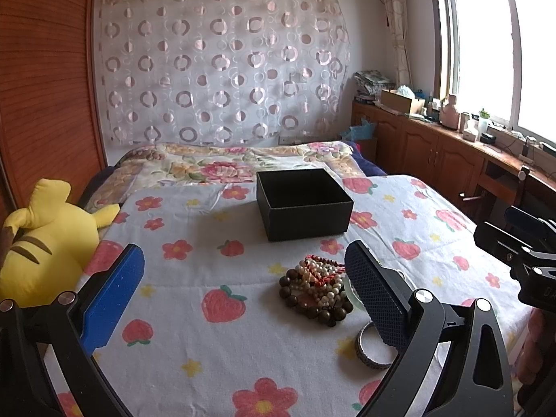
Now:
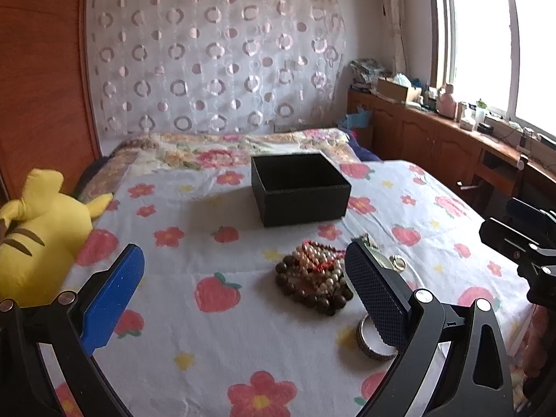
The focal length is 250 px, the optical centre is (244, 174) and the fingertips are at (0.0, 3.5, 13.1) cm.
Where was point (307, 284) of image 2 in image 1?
[309, 297]
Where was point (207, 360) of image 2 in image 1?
[213, 367]
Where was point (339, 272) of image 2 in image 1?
[339, 286]
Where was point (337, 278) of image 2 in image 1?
[337, 291]
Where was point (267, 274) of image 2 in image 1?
[271, 287]
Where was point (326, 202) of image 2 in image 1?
[328, 217]
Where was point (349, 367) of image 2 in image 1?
[348, 375]
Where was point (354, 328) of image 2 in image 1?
[353, 339]
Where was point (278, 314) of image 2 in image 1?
[281, 325]
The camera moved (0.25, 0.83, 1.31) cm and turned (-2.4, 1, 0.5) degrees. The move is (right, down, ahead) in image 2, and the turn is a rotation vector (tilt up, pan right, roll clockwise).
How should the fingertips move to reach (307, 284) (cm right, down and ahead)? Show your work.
In image 1: (309, 297)
Lens distortion: too large to triangulate
Estimated depth ≈ 23.6 cm
Right of the camera ≈ 6.6 cm
Down from the camera ≈ 11.5 cm
Offset = (right, down, depth) − fingertips = (6.6, 11.5, 23.6) − (0.0, 3.5, 13.1) = (6.6, 8.0, 10.5) cm
Between the fingers? no
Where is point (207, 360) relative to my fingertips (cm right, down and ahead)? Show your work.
In image 1: (213, 367)
Lens distortion: too large to triangulate
Estimated depth ≈ 17.3 cm
Right of the camera ≈ -3.3 cm
Down from the camera ≈ 16.4 cm
Offset = (right, down, depth) − fingertips = (-3.3, 16.4, 17.3) − (0.0, 3.5, 13.1) = (-3.3, 12.9, 4.2) cm
Between the fingers? no
